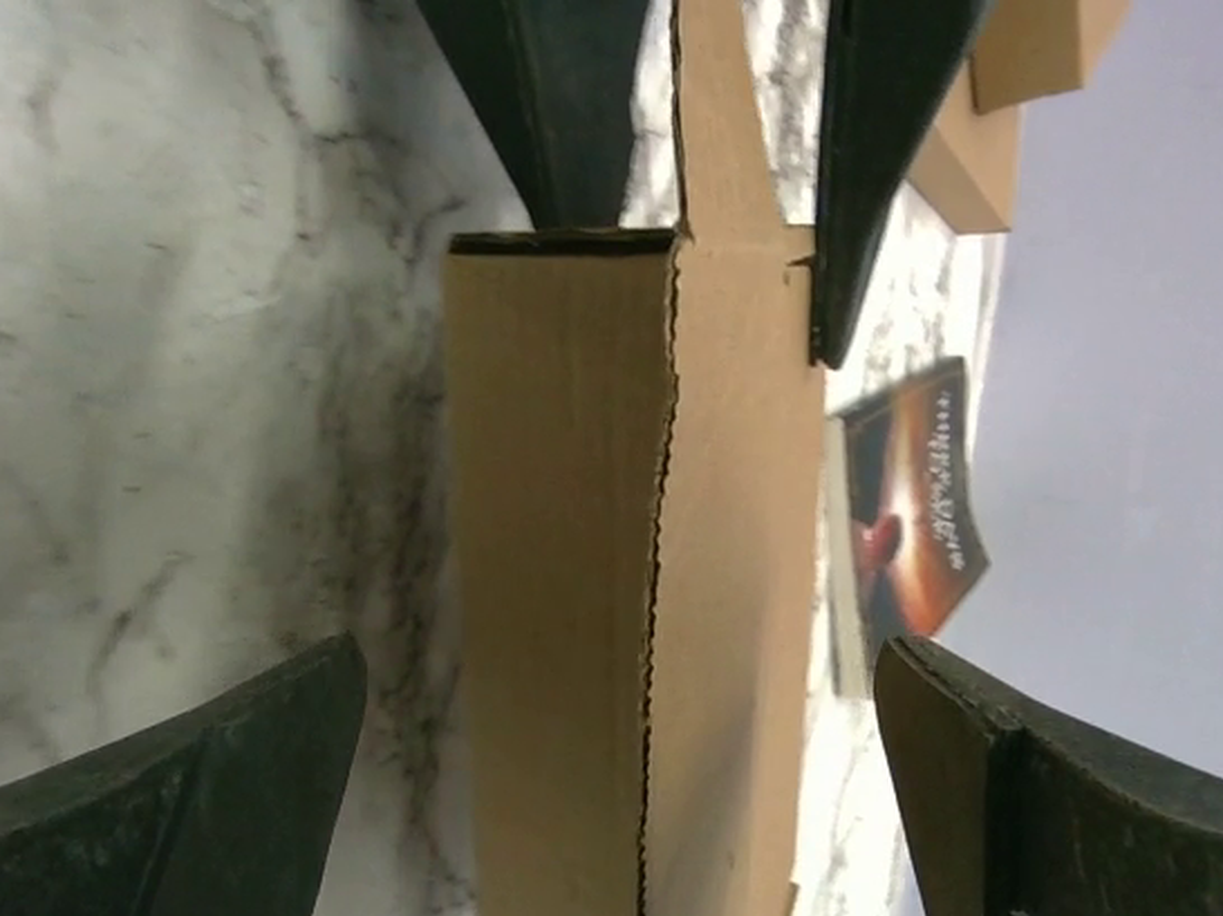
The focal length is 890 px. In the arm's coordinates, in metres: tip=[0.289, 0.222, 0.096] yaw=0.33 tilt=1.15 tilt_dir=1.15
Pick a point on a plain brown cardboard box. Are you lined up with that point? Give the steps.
Plain brown cardboard box: pixel (971, 155)
Where the gripper would land, going straight down: (310, 596)
Gap right in the image ≈ 0.380 m
Gap up in the image ≈ 0.172 m
Image right, in the arm's axes = (cos(yaw), sin(yaw)) = (cos(0.33), sin(0.33)) = (0.946, 0.324)
Image up, in the arm's axes = (-sin(yaw), cos(yaw)) = (-0.324, 0.946)
Move = gap right × image right + gap up × image up = 0.380 × (0.946, 0.324) + 0.172 × (-0.324, 0.946) = (0.304, 0.286) m
Goal = tip + move = (0.289, 0.222) + (0.304, 0.286) = (0.593, 0.508) m
Distance to move = √(0.304² + 0.286²) = 0.417 m
Lined up (within 0.02 m)? 0.417 ≥ 0.02, so no
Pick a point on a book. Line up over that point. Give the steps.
Book: pixel (906, 543)
Where the gripper would land, going straight down: (310, 596)
Gap right in the image ≈ 0.365 m
Gap up in the image ≈ -0.034 m (measured parallel to the ground, though from here the point appears above the landing spot)
Image right, in the arm's axes = (cos(yaw), sin(yaw)) = (cos(0.33), sin(0.33)) = (0.946, 0.324)
Image up, in the arm's axes = (-sin(yaw), cos(yaw)) = (-0.324, 0.946)
Move = gap right × image right + gap up × image up = 0.365 × (0.946, 0.324) + (-0.034) × (-0.324, 0.946) = (0.356, 0.086) m
Goal = tip + move = (0.289, 0.222) + (0.356, 0.086) = (0.645, 0.308) m
Distance to move = √(0.356² + 0.086²) = 0.366 m
Lined up before moving (within 0.02 m)? 0.366 ≥ 0.02, so no
